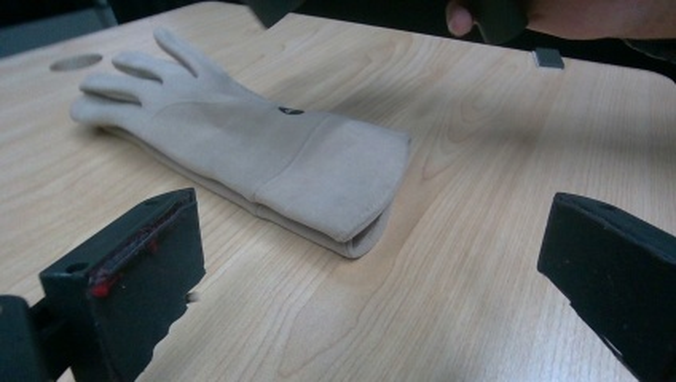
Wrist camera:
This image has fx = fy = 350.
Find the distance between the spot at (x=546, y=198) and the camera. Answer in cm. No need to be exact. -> Around 19 centimeters.
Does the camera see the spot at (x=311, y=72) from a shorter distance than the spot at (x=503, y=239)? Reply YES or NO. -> NO
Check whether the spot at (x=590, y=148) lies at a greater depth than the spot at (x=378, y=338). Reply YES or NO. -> YES
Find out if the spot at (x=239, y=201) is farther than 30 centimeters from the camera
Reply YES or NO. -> NO
